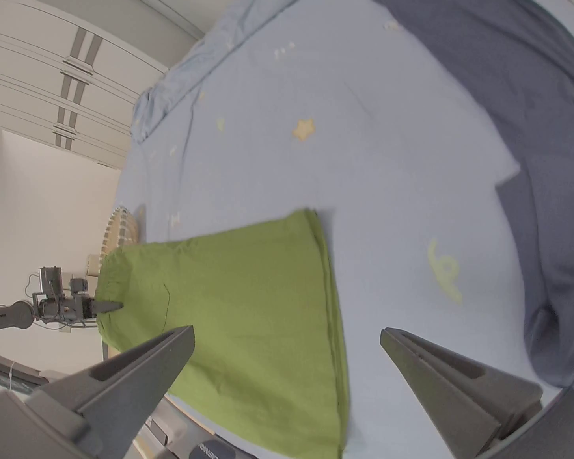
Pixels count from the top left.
Depth reading at pixel x=395, y=57? (in m) 0.20
What's the camera's distance to pixel x=124, y=242? (in m) 0.47
quick check: pixel x=330, y=357 or pixel x=451, y=287 closer to cam? pixel x=451, y=287
Not the pixel distance, the real one: how far is pixel x=124, y=242 from pixel x=330, y=357? (in m) 0.58
Depth check: which is nearer the camera, pixel x=185, y=110 or pixel x=340, y=274? pixel x=340, y=274
i need the depth for pixel x=393, y=146
(in m) 0.19
